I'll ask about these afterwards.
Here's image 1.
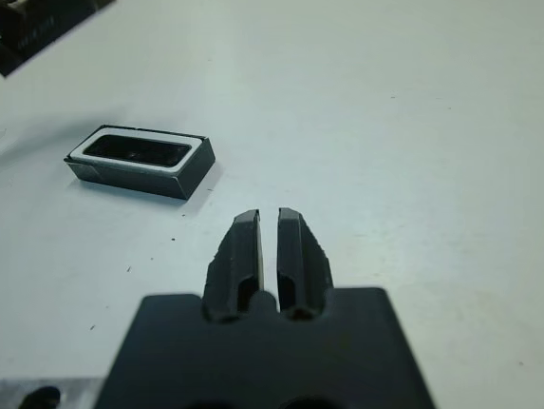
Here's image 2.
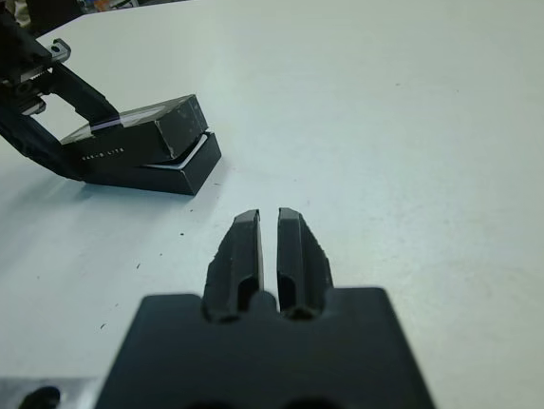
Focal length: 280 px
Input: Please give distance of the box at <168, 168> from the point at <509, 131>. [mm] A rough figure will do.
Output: 239
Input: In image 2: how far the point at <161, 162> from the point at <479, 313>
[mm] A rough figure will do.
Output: 200
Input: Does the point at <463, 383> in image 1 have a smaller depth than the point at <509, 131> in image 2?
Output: yes
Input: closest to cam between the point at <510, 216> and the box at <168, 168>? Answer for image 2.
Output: point at <510, 216>
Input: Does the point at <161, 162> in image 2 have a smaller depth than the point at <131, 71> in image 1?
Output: yes
